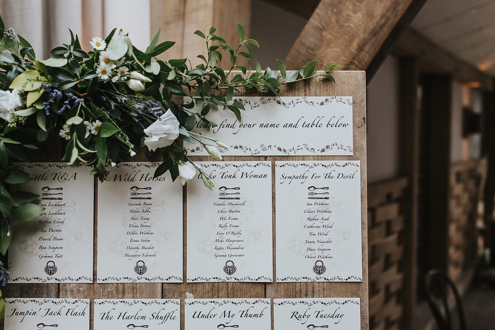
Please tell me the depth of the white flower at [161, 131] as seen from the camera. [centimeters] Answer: 38.7 centimetres
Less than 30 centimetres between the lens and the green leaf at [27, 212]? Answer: no
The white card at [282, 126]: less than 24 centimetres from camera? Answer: no
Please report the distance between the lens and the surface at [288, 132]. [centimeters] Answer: 44.3 centimetres
